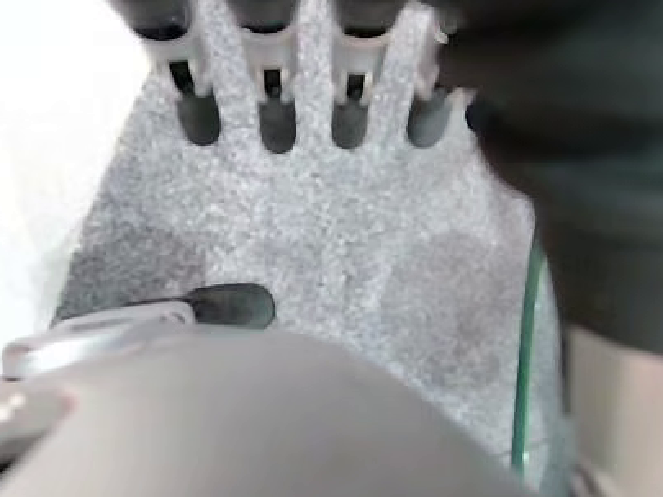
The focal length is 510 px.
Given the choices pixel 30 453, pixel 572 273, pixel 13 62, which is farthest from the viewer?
pixel 13 62

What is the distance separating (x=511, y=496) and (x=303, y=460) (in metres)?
0.047

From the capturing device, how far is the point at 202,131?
22.0 centimetres

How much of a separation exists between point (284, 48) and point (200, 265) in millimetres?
522

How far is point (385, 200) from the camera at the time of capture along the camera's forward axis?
0.705m

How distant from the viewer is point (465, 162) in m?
0.737

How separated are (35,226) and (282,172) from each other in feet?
1.030

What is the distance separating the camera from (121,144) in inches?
25.38

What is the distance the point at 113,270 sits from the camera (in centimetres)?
63.0

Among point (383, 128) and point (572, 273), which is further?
point (383, 128)

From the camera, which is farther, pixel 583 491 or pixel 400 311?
pixel 400 311

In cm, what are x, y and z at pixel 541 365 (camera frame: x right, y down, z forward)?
(29.3, 16.3, 72.1)

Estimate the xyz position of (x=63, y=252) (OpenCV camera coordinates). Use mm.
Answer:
(-332, 5, 625)

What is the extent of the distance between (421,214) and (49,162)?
487 mm

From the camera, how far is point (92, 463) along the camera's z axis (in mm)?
122

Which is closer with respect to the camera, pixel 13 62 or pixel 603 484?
pixel 603 484

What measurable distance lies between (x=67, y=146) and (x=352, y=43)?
0.579 m

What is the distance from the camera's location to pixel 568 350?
0.089m

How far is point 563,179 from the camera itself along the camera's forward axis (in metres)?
0.052

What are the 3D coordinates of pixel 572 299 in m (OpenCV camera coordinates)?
(0.029, 0.006, 0.062)

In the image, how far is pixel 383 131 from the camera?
27.95 inches

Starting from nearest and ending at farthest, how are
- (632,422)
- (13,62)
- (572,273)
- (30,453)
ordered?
(572,273), (632,422), (30,453), (13,62)

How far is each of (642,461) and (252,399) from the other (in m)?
0.104
